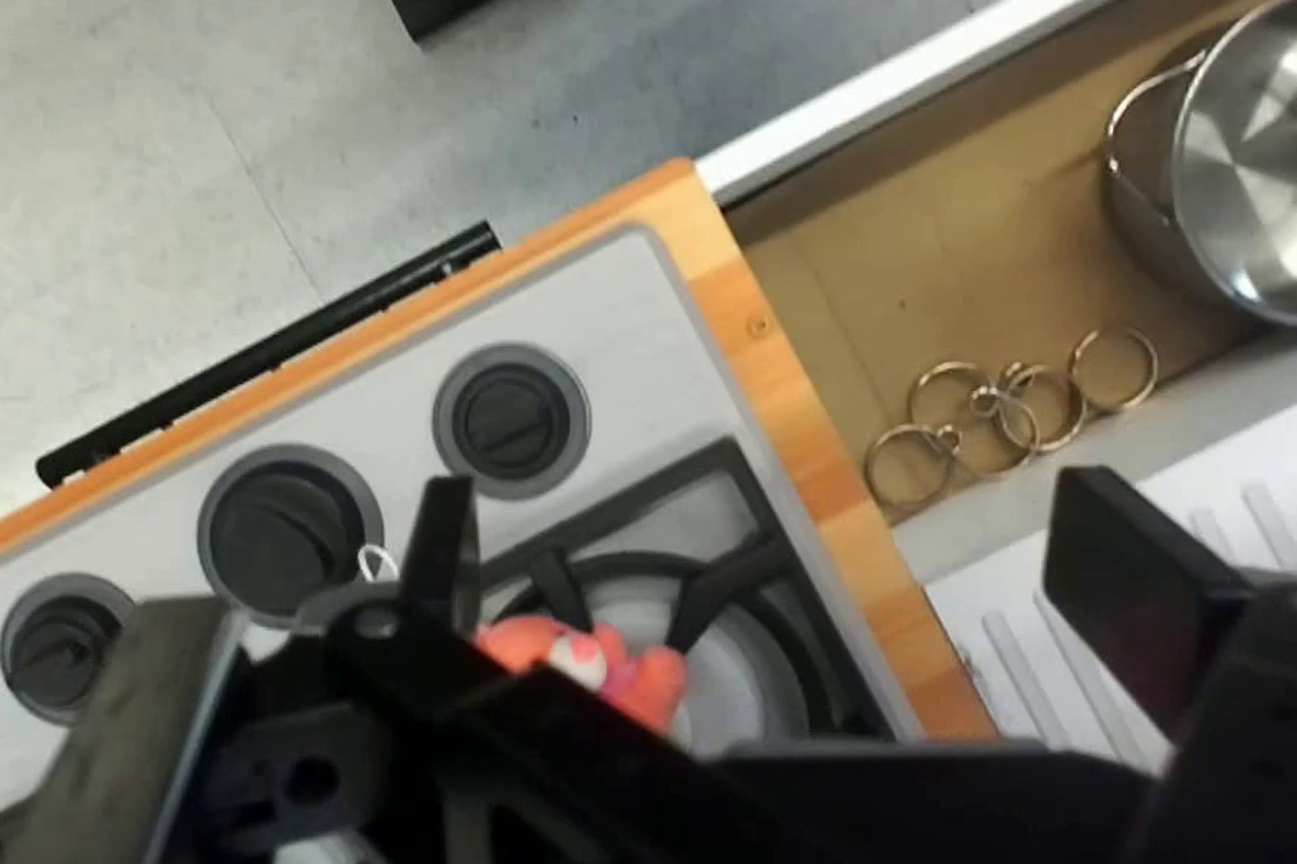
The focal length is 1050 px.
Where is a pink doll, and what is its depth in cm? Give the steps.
Position in the image: (652, 686)
Endpoints: (499, 622), (682, 697)
Size in pixels = √((682 - 499)² + (697 - 622)²) = 198 px
Real size ≈ 5.6 cm
Distance from the camera = focal length · real size / size in pixels = 1050 · 5.6 / 198 = 29.7 cm
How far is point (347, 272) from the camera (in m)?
0.936
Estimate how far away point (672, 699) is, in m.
0.300
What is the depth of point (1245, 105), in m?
0.388
